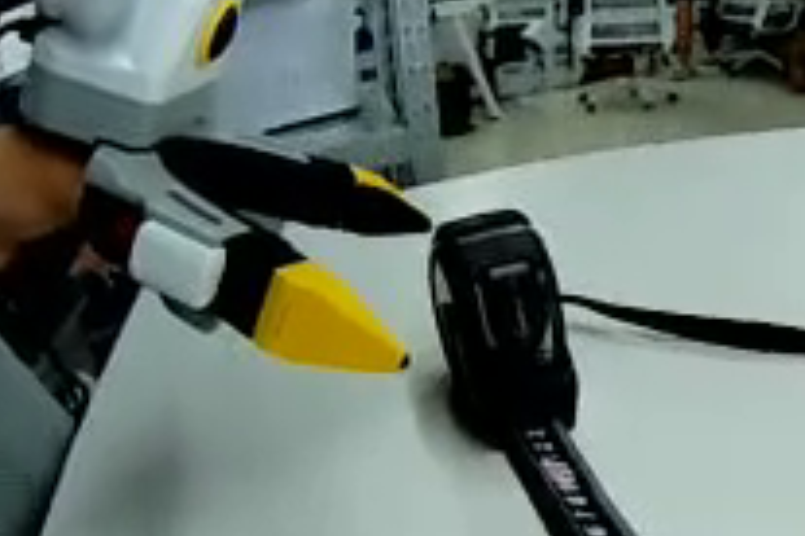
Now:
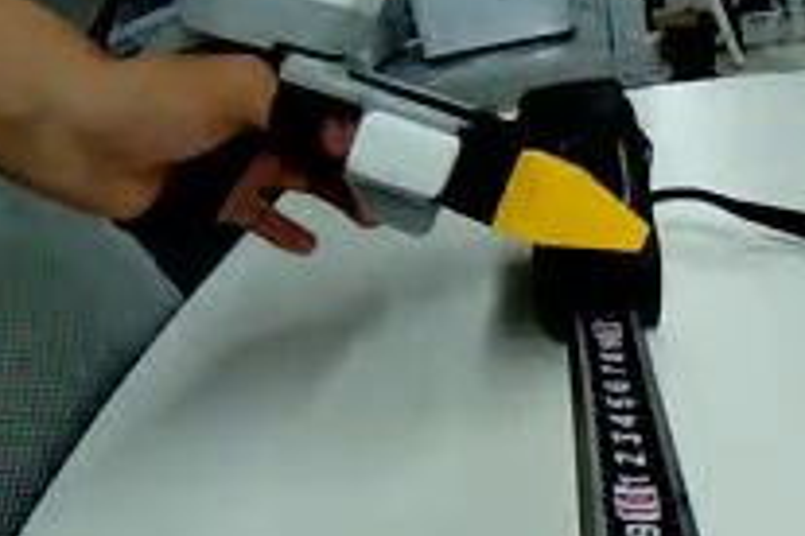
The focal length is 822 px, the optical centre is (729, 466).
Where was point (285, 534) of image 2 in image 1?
out of view
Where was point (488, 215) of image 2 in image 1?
moved
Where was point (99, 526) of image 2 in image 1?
out of view
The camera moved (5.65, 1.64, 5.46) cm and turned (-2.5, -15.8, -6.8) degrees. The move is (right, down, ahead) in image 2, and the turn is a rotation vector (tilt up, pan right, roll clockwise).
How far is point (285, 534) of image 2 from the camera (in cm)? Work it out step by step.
In image 1: out of view, so can't triangulate
Depth by eye: about 21.7 cm
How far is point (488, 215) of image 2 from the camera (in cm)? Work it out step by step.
In image 1: it moved, so can't triangulate
Depth by eye: about 24.5 cm
